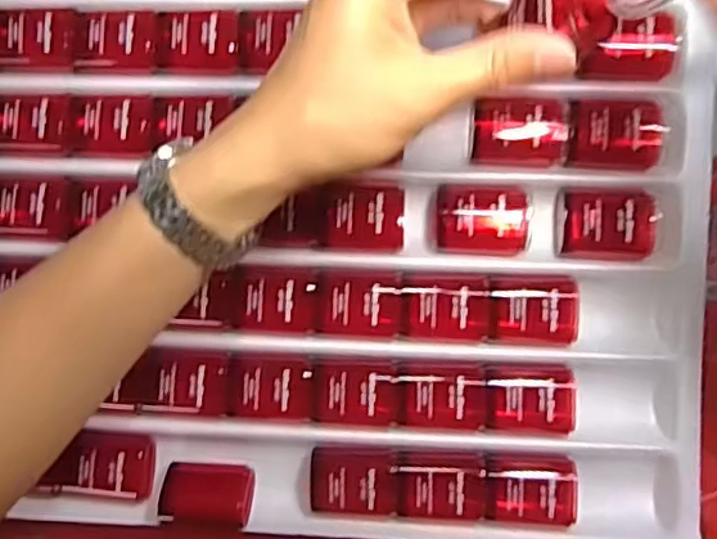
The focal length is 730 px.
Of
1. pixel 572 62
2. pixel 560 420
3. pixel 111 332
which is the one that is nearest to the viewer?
pixel 572 62

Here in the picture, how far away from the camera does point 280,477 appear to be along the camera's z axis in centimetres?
36.9

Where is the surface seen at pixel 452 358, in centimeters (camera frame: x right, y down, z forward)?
(4.5, 4.2, 34.9)

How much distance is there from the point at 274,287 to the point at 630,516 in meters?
0.20

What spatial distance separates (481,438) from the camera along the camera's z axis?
1.132 feet

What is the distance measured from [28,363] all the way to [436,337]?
0.18 metres

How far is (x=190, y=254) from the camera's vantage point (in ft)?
0.84

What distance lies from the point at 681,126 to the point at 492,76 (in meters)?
0.14

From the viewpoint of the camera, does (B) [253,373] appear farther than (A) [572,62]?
Yes

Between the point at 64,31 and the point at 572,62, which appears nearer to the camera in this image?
the point at 572,62

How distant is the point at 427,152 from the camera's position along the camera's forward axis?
347 millimetres

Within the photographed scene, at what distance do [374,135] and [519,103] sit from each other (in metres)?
0.12

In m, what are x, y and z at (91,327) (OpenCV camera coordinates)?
(-0.097, 0.021, 0.263)

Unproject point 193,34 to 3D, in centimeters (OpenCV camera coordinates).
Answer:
(-7.9, -11.2, 33.7)

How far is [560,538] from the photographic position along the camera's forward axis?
34.8 centimetres

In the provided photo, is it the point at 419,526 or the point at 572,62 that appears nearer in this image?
the point at 572,62

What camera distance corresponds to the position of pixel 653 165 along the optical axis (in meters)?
0.33

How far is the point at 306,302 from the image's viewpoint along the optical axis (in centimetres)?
34.1

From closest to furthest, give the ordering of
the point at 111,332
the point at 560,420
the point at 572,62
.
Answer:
the point at 572,62
the point at 111,332
the point at 560,420

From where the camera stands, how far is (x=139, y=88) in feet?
1.14

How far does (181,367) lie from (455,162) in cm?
16.3

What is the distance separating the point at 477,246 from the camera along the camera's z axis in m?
0.34

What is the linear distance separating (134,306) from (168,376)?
0.285 ft
